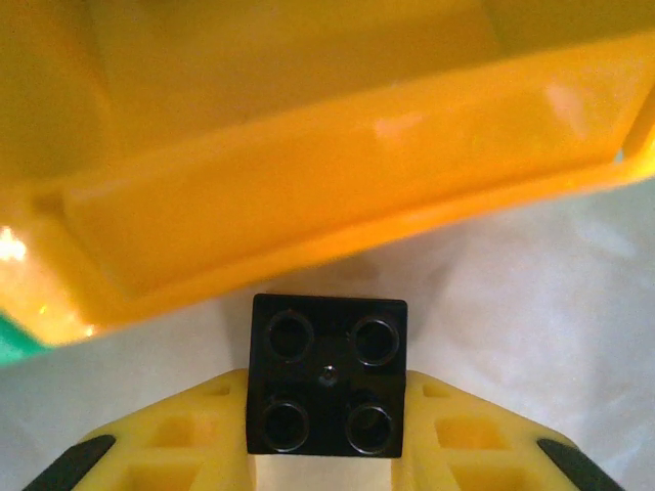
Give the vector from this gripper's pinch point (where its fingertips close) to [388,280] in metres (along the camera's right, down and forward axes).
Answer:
(0.016, -0.026, 0.009)

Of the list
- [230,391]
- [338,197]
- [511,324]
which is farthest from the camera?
[511,324]

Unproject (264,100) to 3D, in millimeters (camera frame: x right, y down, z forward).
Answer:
(-14, -37, 99)

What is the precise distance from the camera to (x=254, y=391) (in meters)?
0.080

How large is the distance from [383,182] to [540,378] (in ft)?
0.252

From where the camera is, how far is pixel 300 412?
75 mm

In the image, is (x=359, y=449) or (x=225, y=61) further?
(x=225, y=61)

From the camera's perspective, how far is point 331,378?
77 mm

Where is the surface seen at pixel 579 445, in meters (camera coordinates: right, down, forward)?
(0.067, 0.051, 0.102)

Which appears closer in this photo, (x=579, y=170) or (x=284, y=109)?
(x=579, y=170)

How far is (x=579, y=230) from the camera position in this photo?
4.22 inches

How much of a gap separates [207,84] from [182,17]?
18 mm

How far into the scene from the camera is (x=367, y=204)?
6.3 centimetres

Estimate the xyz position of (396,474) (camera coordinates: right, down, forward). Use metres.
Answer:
(0.014, 0.042, 0.074)

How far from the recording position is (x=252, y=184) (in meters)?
0.056

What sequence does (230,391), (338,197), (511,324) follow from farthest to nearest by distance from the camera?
1. (511,324)
2. (230,391)
3. (338,197)

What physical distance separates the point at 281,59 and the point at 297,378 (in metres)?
0.076

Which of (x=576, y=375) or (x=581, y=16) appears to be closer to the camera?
(x=581, y=16)

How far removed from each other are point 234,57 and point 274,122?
5.5 cm

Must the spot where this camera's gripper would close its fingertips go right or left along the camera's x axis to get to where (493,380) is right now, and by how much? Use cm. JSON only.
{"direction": "right", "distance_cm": 4.3}

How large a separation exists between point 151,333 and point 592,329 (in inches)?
4.45

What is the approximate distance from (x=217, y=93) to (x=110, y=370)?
72 mm

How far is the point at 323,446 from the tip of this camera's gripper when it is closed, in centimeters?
1.8

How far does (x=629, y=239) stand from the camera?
0.355 feet

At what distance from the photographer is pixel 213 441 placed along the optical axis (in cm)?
6.7

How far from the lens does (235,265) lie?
63 mm
